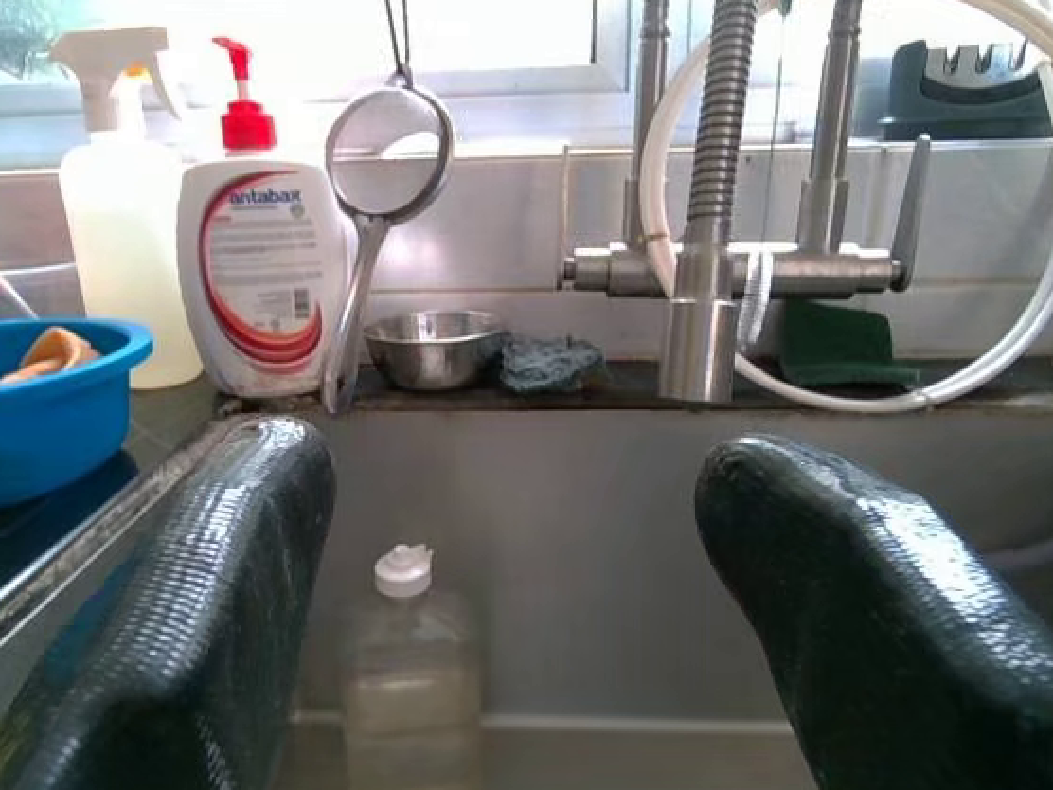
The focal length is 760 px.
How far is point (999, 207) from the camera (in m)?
0.43
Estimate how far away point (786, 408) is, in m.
0.41
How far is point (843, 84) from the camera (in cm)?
37.8
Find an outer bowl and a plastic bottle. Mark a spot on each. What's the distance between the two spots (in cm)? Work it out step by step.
Outer bowl: at (427, 351), depth ~ 41.9 cm
Plastic bottle: at (260, 224), depth ~ 40.4 cm
Difference in the image plane ~ 11.1 cm
Depth difference = 41.9 - 40.4 = 1.5 cm
Total distance = sqrt(difference in the image plane**2 + depth difference**2) = sqrt(11.1**2 + 1.5**2) = 11.2 cm
